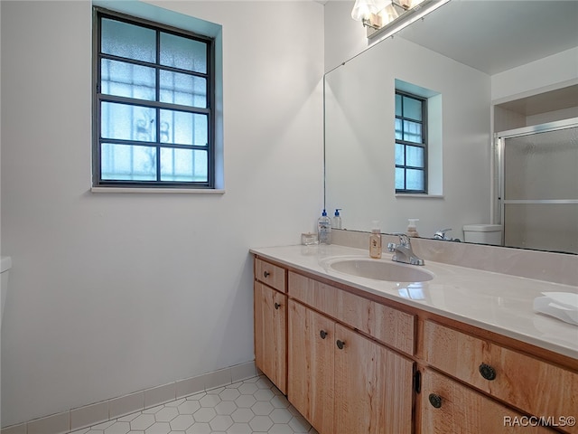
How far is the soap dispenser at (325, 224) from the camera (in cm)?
201.2
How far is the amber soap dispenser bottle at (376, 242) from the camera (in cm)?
152.2
